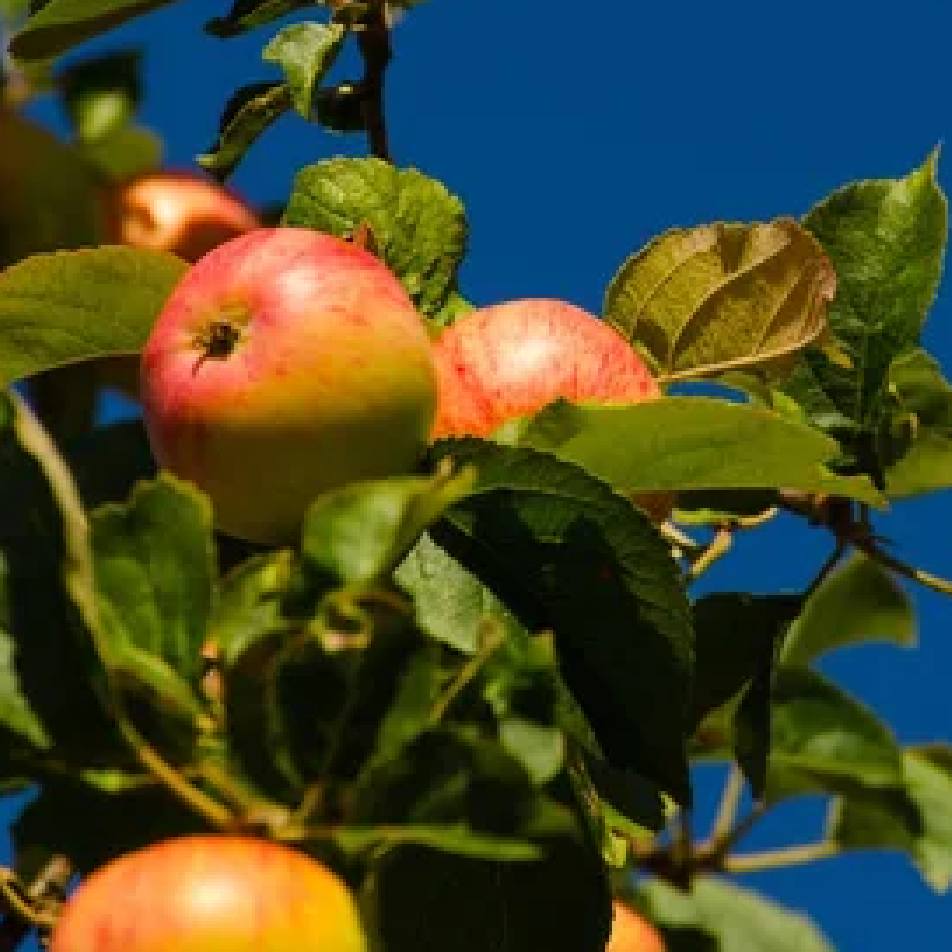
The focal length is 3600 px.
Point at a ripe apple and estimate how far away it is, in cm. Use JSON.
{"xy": [285, 376], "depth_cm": 74.3}
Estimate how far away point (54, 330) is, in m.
0.805
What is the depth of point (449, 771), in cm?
67.8
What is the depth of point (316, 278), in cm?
76.2
